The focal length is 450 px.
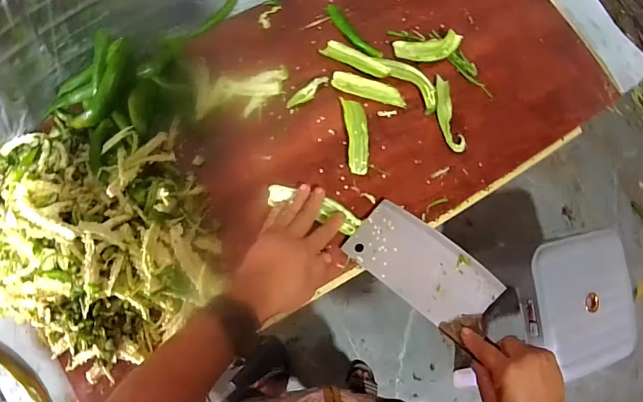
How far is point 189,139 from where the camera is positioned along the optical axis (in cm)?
55.5

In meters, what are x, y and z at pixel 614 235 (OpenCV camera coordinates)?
(0.697, 0.046, 0.883)

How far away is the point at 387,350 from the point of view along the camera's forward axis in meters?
1.200

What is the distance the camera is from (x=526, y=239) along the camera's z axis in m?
1.326

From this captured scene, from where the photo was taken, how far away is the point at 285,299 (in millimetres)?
450

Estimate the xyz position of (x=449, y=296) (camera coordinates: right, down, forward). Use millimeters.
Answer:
(142, 98, 465)

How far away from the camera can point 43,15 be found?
393 millimetres

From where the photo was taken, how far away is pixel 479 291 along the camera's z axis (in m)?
0.461

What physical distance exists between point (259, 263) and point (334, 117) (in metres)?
0.224

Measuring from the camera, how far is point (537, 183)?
143.0cm

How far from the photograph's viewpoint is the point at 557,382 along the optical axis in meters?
0.358

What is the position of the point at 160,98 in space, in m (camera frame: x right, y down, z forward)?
(-0.205, -0.140, 0.550)

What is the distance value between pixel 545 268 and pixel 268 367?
25.91 inches

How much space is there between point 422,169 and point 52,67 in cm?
49.3

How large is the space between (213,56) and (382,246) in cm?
33.5

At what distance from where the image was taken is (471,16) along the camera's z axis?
65.1 centimetres
